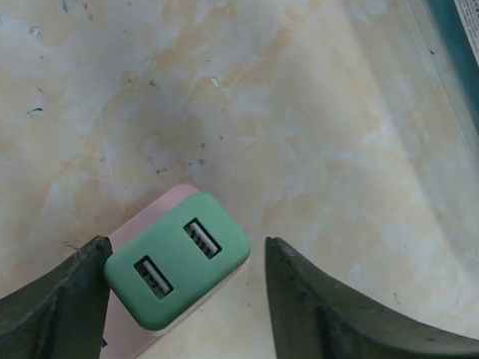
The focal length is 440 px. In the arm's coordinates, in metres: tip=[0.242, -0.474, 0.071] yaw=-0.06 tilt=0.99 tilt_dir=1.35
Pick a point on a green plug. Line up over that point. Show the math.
Green plug: pixel (169, 266)
Spot straight below the gripper: (187, 248)
Error right in the picture ≈ -0.010 m
Error up in the picture ≈ -0.005 m
Picture right, in the arm's axes = (cos(yaw), sin(yaw)) = (cos(-0.06), sin(-0.06)) = (0.998, -0.060)
Picture up, in the arm's axes = (-sin(yaw), cos(yaw)) = (0.060, 0.998)
Move = error right * picture right + error up * picture up = -0.010 * (0.998, -0.060) + (-0.005) * (0.060, 0.998) = (-0.010, -0.004) m
New position = tip + move = (0.242, -0.474) + (-0.010, -0.004) = (0.232, -0.478) m
Length of the move = sqrt((-0.010)^2 + (-0.004)^2) = 0.011 m
Already lined up (within 0.02 m)? 0.011 < 0.02, so yes
